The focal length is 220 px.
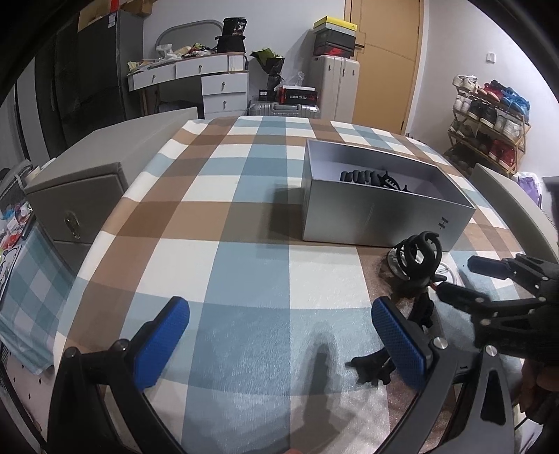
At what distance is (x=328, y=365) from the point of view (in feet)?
0.390

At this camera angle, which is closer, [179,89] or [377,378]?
[377,378]

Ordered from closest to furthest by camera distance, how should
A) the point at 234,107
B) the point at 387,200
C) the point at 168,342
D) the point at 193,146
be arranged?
the point at 168,342, the point at 387,200, the point at 193,146, the point at 234,107

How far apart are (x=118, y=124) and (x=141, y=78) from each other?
1.224 meters

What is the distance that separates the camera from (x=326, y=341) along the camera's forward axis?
0.132m

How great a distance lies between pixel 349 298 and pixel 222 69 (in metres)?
1.646

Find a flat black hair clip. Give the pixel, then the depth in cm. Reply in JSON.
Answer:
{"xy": [370, 367], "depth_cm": 11.0}

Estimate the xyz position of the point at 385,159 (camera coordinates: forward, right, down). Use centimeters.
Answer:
(22.6, 12.8, -9.6)

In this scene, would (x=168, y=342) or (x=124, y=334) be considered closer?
(x=168, y=342)

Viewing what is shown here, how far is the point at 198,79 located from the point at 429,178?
200.6 cm

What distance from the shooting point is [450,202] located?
0.500 ft

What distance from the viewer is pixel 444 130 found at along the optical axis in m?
1.424

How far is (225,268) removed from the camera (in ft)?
0.563

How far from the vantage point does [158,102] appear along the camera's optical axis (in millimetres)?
1431

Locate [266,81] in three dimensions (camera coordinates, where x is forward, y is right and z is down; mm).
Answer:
(1542, -119, -1398)

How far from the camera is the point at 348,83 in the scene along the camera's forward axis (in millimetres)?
1246

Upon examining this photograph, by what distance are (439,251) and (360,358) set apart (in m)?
0.101

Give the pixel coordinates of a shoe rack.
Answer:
(486, 129)

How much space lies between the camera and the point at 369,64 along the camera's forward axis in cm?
146.5

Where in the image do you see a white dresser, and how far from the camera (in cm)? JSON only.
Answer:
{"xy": [217, 84], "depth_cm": 122.0}
